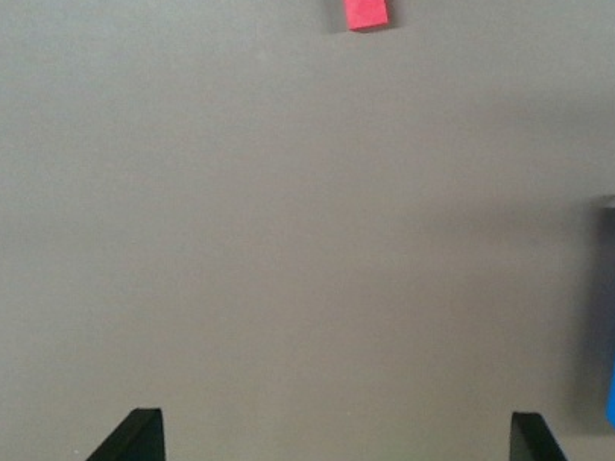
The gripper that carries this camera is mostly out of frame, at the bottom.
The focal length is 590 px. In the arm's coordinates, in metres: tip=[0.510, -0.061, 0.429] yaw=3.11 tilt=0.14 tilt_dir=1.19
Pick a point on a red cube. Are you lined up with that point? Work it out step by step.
Red cube: pixel (366, 6)
Where the gripper would land: (384, 197)
Offset right in the picture ≈ -0.010 m
Offset up in the picture ≈ 0.173 m
Picture right, in the arm's axes = (cos(yaw), sin(yaw)) = (cos(3.11), sin(3.11)) = (-1.000, 0.032)
Picture up, in the arm's axes = (-sin(yaw), cos(yaw)) = (-0.032, -1.000)
Move = offset right * picture right + offset up * picture up = -0.010 * (-1.000, 0.032) + 0.173 * (-0.032, -1.000) = (0.004, -0.173) m
Goal = tip + move = (0.510, -0.061) + (0.004, -0.173) = (0.514, -0.234) m
Distance to move = sqrt(0.004^2 + (-0.173)^2) = 0.173 m
Lined up (within 0.02 m)? 0.173 >= 0.02, so no
